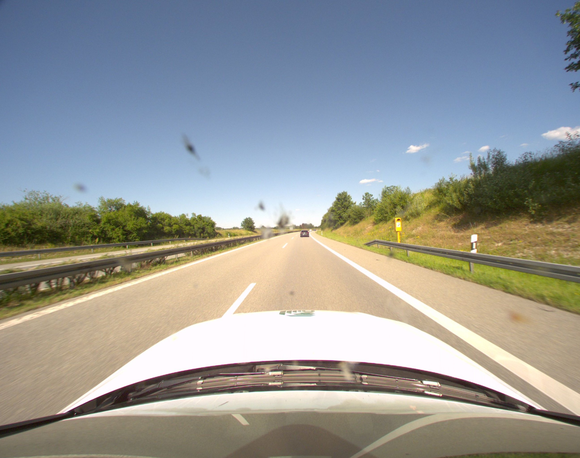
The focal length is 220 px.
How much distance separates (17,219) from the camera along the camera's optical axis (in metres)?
18.7

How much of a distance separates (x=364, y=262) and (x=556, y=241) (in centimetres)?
709

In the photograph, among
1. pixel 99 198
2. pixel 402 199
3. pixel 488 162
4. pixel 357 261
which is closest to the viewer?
pixel 357 261

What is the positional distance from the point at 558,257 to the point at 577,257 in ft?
1.29

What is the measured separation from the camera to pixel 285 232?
2846 inches

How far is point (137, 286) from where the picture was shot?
610 cm

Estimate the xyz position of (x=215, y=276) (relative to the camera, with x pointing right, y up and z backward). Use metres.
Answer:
(-2.64, -1.62, -7.26)

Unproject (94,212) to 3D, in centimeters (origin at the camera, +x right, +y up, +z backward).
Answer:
(-2368, 179, -2579)

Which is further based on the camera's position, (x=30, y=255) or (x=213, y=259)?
(x=30, y=255)

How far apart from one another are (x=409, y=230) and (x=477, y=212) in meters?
6.73

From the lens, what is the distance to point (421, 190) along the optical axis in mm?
25079

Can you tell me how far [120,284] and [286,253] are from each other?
29.2ft

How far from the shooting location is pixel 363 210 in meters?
45.6

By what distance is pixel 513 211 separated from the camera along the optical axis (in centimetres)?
1193

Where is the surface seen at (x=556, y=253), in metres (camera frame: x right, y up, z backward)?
(9.20, -0.91, -7.60)

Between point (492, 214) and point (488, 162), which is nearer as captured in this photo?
point (492, 214)

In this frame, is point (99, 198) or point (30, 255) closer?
point (30, 255)

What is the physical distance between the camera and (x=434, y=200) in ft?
74.5

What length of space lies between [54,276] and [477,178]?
21424 millimetres

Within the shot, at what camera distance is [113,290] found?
578cm

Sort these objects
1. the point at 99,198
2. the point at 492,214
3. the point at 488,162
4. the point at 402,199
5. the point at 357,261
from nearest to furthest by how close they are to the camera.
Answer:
the point at 357,261
the point at 492,214
the point at 488,162
the point at 402,199
the point at 99,198

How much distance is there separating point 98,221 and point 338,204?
5102 centimetres

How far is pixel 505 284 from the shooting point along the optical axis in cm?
517
